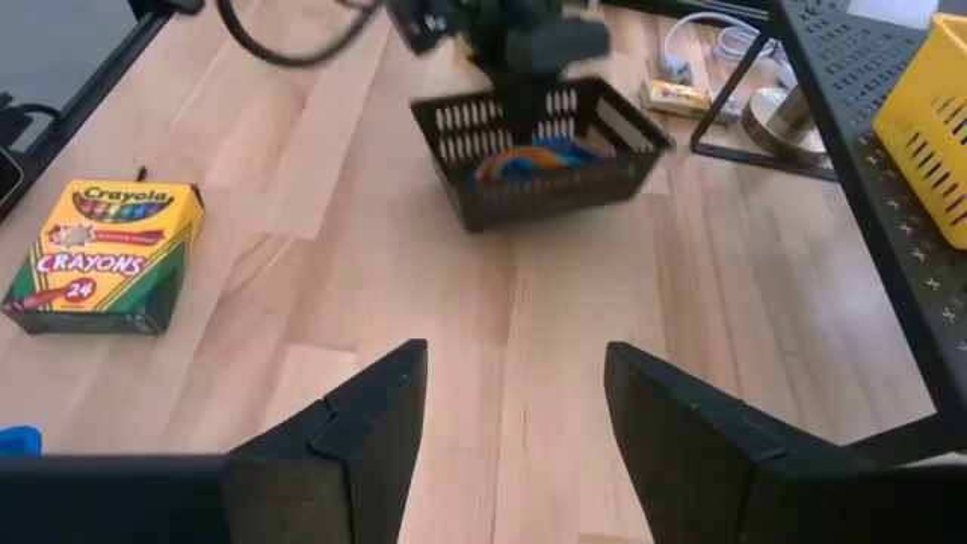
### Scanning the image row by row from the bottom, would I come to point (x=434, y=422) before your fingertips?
Yes.

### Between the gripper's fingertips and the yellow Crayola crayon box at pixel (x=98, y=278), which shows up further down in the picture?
In the picture, the gripper's fingertips appear further down.

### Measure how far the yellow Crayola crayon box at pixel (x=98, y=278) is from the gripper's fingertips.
Distance is 28.0 centimetres.

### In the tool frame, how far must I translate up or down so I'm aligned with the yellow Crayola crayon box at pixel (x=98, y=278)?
It's 4.3 centimetres down in the gripper's frame.

